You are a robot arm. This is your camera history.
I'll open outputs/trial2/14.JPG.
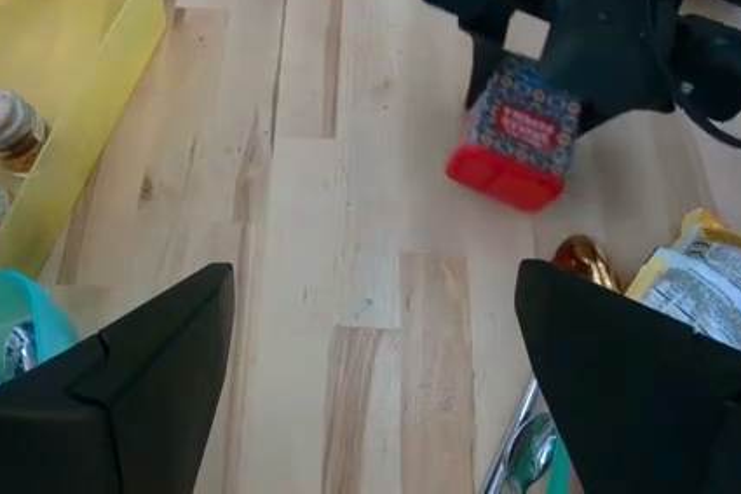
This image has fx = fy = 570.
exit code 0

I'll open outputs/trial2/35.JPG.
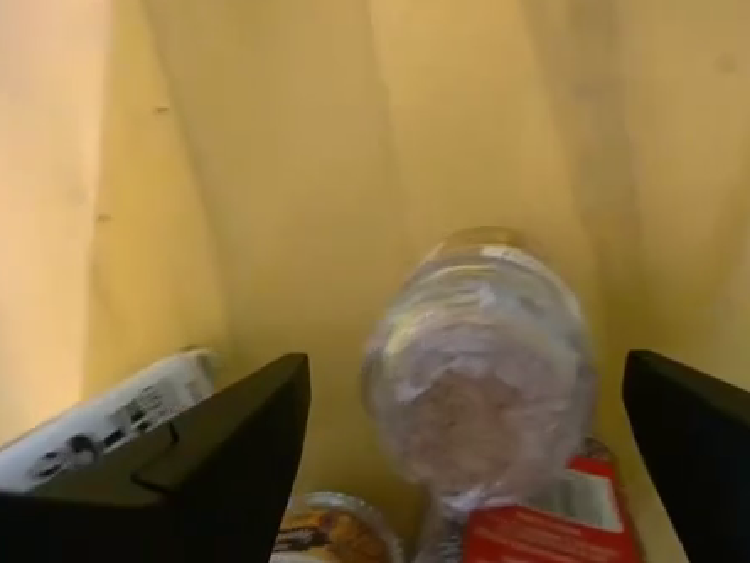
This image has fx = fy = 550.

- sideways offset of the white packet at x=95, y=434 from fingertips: left: 7.3cm
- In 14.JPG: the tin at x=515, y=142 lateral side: right
